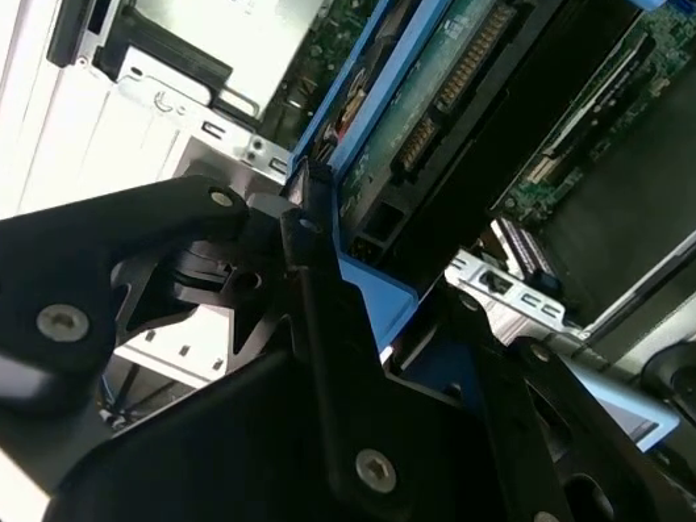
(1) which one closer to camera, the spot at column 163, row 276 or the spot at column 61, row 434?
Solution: the spot at column 61, row 434
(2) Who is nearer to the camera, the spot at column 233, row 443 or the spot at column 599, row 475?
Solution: the spot at column 233, row 443
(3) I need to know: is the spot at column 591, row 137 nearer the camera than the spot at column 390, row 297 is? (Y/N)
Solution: N
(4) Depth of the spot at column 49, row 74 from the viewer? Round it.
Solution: roughly 41 centimetres
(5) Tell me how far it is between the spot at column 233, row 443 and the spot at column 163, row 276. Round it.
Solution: roughly 5 centimetres
